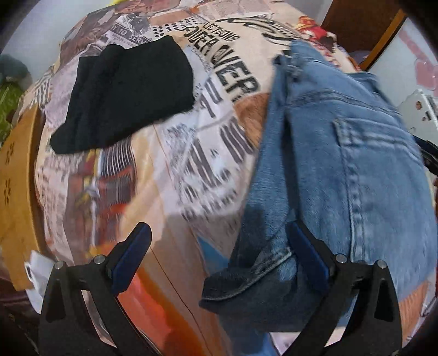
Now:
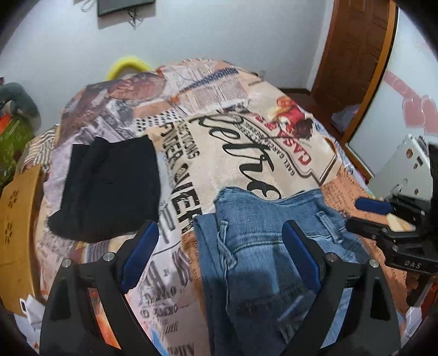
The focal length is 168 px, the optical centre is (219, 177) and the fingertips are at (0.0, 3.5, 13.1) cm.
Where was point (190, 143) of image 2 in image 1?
[225, 32]
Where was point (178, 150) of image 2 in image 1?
[211, 39]
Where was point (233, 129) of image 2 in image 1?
[267, 26]
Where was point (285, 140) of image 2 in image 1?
[316, 44]
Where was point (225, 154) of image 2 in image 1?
[266, 39]
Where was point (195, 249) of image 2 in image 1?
[250, 119]
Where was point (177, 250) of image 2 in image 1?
[229, 122]
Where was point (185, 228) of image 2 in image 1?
[238, 96]
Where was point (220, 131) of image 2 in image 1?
[255, 25]
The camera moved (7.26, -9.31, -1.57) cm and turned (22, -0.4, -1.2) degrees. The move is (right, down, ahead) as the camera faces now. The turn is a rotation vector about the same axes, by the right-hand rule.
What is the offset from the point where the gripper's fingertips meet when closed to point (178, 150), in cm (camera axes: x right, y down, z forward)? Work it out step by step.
In image 1: (211, 39)
Lens distortion: noticeable, but triangulation still works here
Corrected for the turn = (211, 39) rotated by (-22, 0.4, 1.2) degrees = (215, 124)
Disparity in x = 215 - 178 = 37 px
Pixels from centre = 215 - 219 = -4 px
Depth = (focal length × move right - pixels from centre × move ahead) / disparity = (168 × 7.26 - (-4) × (-1.57)) / 37 = (1219.68 - 6.28) / 37 = 1213.4 / 37 = 32.8 cm
Right of the camera ≈ -8.3 cm
Down from the camera ≈ -5.4 cm
Offset = (right, down, depth) - fingertips = (-8.3, -5.4, 32.8) - (0.0, 3.5, 13.1) = (-8.3, -8.9, 19.7) cm
Between the fingers? no
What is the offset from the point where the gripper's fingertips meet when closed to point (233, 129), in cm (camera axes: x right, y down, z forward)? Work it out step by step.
In image 1: (267, 26)
Lens distortion: too large to triangulate
Estimated depth ≈ 32.6 cm
Right of the camera = (x - centre x) × depth / focal length = (233 - 219) × 32.6 / 168 = 2.7 cm
Down from the camera = (y - centre y) × depth / focal length = (129 - 177) × 32.6 / 168 = -9.3 cm
Offset = (right, down, depth) - fingertips = (2.7, -9.3, 32.6) - (0.0, 3.5, 13.1) = (2.7, -12.8, 19.5) cm
Between the fingers? no
